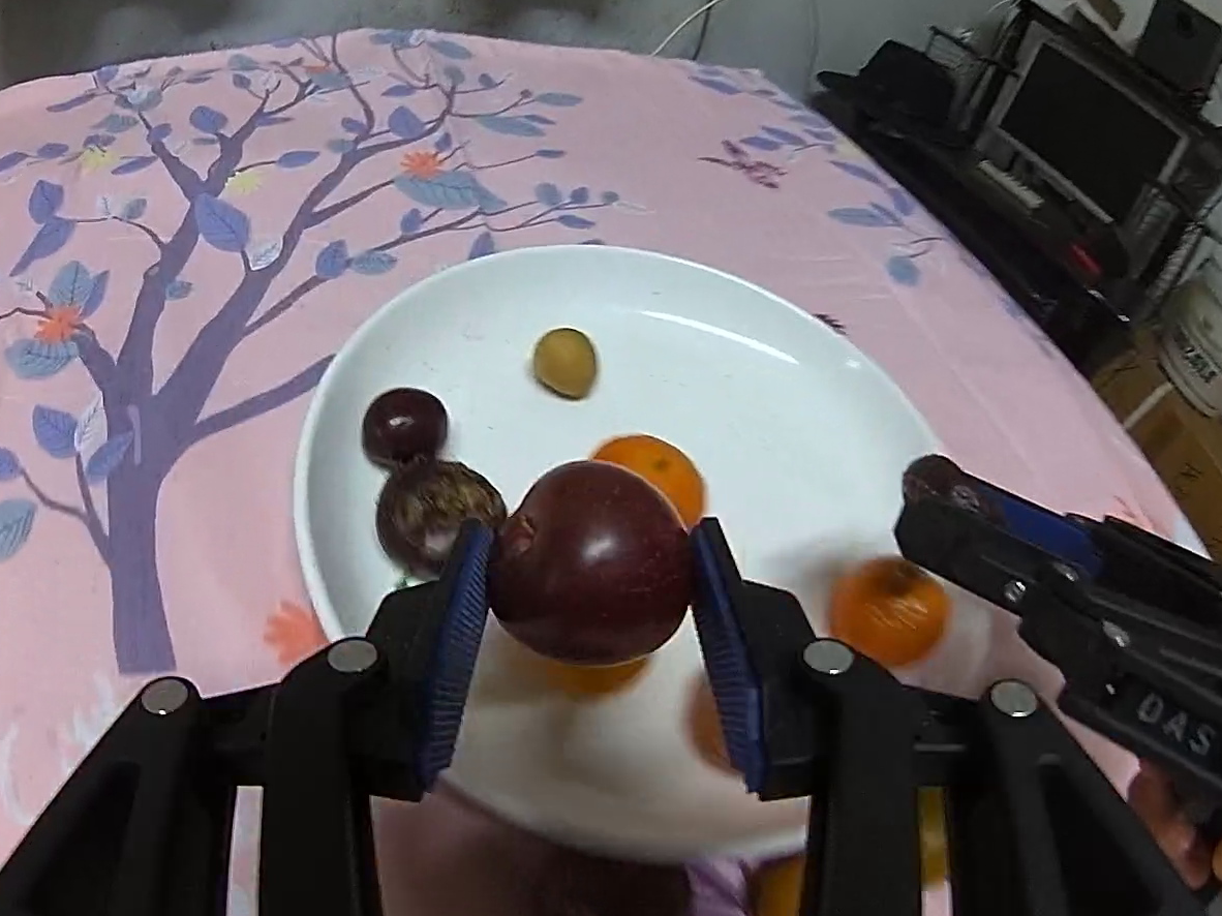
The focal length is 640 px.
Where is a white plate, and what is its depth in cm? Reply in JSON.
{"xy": [753, 342], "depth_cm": 30.1}
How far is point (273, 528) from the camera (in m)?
0.19
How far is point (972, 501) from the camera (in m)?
0.16
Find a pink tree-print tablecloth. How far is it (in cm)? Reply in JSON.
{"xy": [81, 322], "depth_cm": 22.6}
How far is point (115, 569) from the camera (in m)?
0.16
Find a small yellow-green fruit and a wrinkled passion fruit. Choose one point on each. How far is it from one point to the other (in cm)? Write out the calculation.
Small yellow-green fruit: at (563, 365), depth ≈ 25.2 cm
Wrinkled passion fruit: at (432, 518), depth ≈ 18.2 cm
Gap across the image ≈ 6.0 cm
Depth gap = 25.2 - 18.2 = 7.0 cm
Distance = √(gap across the image² + depth gap²) = √(6.0² + 7.0²) = 9.2 cm
